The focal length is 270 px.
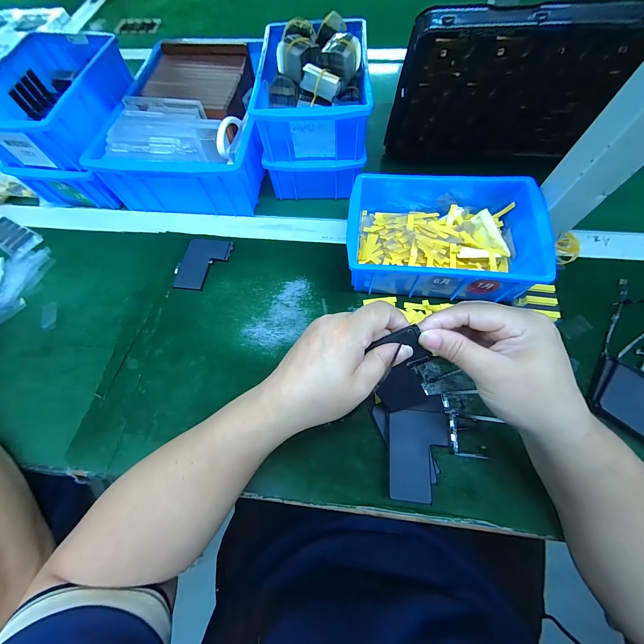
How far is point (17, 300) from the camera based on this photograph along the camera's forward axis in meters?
0.351

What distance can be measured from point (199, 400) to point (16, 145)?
1.289ft

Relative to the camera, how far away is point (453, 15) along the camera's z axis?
0.194 metres

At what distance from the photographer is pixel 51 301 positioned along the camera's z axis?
34.8 cm

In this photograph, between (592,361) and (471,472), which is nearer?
(471,472)

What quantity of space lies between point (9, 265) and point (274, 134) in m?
0.403

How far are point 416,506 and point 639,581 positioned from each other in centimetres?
13.9

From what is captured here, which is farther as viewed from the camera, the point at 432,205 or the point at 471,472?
the point at 432,205

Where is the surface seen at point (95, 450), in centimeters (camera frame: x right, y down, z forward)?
(-22.8, 12.9, 27.3)

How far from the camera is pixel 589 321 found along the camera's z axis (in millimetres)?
306

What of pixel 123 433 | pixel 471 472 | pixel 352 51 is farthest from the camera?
pixel 352 51

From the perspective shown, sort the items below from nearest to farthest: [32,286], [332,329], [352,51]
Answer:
[332,329], [352,51], [32,286]

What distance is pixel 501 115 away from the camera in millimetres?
321

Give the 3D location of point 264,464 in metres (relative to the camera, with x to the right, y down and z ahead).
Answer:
(-0.055, 0.135, 0.258)

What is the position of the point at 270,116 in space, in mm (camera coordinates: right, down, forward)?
(-55, -221, 291)

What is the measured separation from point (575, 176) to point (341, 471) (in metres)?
0.350

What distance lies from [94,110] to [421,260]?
1.520 ft

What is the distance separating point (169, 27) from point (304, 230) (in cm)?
71.8

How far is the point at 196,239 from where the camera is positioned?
0.372 m

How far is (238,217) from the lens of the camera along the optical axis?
394 millimetres

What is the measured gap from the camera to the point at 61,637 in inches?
6.31

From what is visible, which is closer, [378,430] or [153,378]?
[378,430]

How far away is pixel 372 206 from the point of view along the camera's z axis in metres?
0.363
